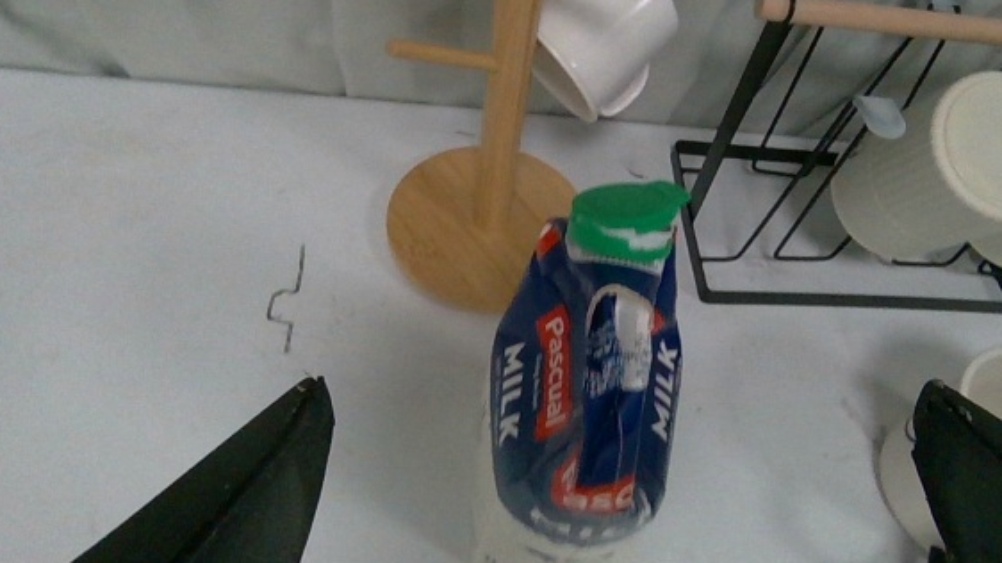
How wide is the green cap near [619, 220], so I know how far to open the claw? About 2.8 cm
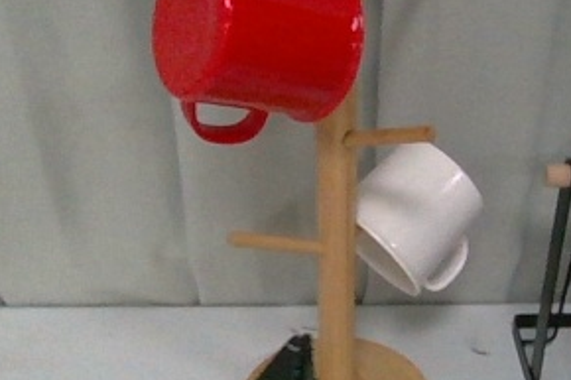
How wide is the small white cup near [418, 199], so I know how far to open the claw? About 8.0 cm
